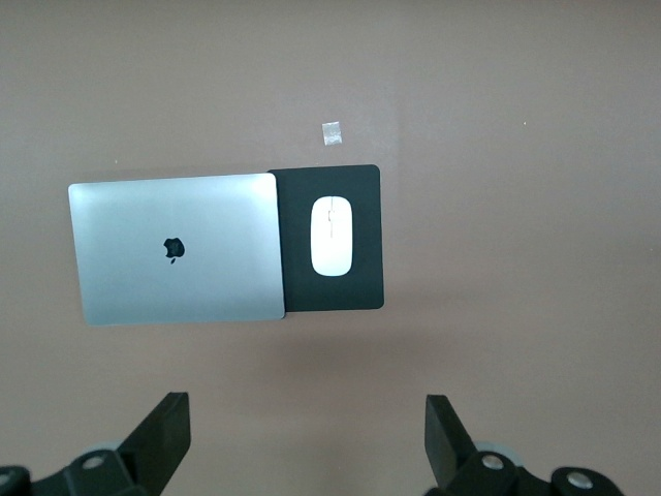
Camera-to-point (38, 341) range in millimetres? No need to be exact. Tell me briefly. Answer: I'd estimate 612mm.
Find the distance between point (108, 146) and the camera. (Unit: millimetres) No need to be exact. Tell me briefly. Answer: Maybe 570mm.
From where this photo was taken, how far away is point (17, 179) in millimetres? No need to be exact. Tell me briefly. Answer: Its depth is about 581mm.
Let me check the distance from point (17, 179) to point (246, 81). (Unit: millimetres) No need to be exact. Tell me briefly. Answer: It's about 368mm.
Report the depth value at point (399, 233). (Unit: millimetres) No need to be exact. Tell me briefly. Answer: About 569mm.
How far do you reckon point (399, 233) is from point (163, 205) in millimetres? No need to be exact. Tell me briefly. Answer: Looks like 335mm.
